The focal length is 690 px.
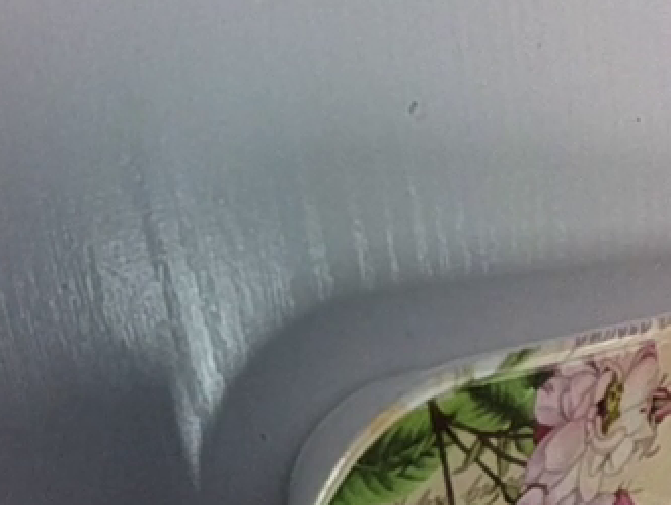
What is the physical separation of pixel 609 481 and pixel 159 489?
0.087 m

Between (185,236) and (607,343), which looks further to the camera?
(607,343)

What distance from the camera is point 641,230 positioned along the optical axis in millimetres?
115

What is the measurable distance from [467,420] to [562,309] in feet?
0.081

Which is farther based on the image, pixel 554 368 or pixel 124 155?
pixel 554 368

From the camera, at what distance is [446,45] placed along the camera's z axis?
91mm

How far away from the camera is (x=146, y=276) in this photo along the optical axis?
7.7 centimetres

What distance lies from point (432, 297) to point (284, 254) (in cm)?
2.4

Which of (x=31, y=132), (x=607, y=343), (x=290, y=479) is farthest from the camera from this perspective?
(x=607, y=343)

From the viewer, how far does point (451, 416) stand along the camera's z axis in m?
0.099

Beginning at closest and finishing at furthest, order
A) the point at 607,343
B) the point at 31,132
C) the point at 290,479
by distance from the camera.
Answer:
the point at 31,132, the point at 290,479, the point at 607,343

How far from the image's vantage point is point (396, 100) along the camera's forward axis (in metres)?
0.088

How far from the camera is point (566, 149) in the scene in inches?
4.08

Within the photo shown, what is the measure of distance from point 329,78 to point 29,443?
0.057m

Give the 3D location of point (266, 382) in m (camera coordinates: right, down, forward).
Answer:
(-0.009, 0.016, 0.086)

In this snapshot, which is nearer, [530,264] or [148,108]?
[148,108]

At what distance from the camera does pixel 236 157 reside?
3.13 inches

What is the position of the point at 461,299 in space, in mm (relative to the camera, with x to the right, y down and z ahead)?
(18, 7, 98)

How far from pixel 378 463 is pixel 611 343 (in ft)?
0.161

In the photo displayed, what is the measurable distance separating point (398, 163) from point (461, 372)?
0.032 meters

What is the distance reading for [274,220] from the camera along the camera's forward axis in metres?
0.083

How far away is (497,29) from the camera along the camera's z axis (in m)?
0.094

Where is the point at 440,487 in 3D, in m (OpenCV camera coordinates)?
(0.017, 0.036, 0.101)
